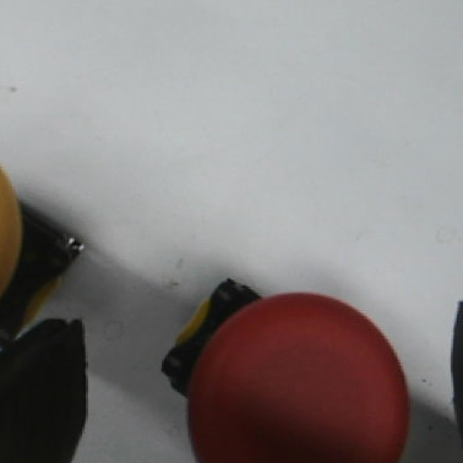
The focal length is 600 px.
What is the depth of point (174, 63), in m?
0.184
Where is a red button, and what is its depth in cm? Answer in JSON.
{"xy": [299, 404], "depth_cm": 10.2}
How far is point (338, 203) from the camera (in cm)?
18.8
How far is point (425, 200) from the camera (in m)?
0.193
